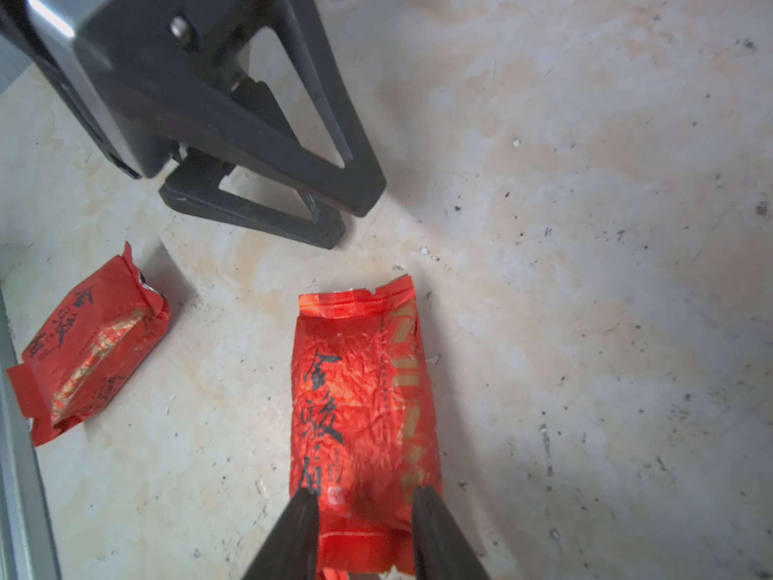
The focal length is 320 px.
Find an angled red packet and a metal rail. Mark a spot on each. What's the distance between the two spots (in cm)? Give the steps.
Angled red packet: pixel (104, 329), depth ≈ 16.5 cm
Metal rail: pixel (7, 546), depth ≈ 17.6 cm
Gap in the image plane ≈ 12.8 cm
Depth gap = 17.6 − 16.5 = 1.1 cm
Straight-line distance = √(gap in the image plane² + depth gap²) = √(12.8² + 1.1²) = 12.8 cm
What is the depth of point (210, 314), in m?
0.178
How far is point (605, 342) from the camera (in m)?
0.120
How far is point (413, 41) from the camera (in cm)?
18.5
